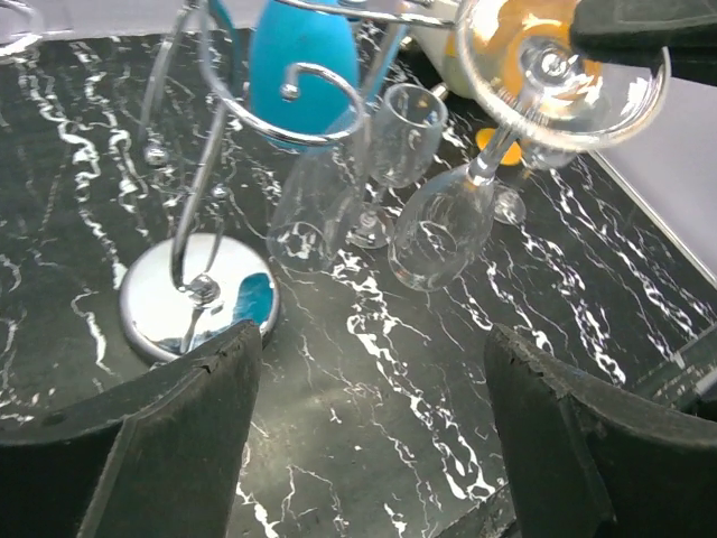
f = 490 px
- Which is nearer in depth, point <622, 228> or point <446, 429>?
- Point <446, 429>.
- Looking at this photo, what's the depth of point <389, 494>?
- 0.419 m.
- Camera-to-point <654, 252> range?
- 0.691 m.
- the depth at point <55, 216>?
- 0.483 m.
